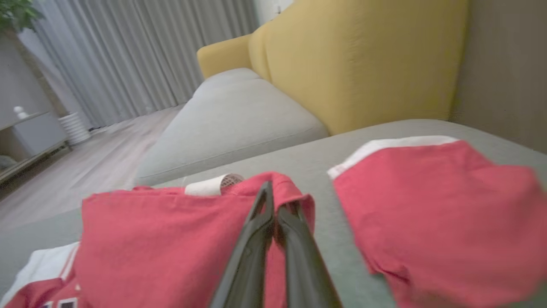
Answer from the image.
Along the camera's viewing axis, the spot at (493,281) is 123 millimeters out.
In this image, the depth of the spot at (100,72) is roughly 2937 millimeters.
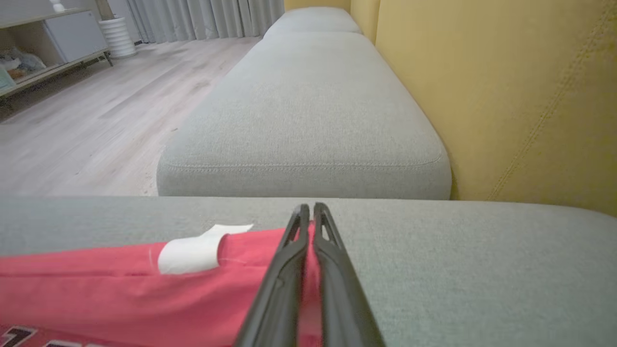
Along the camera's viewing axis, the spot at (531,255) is 217 millimeters out.
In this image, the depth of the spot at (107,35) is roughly 2251 millimeters.
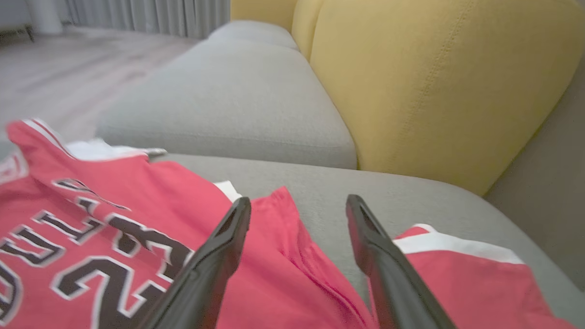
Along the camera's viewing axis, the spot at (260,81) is 695 millimeters out.
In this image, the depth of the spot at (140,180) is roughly 259 millimeters.
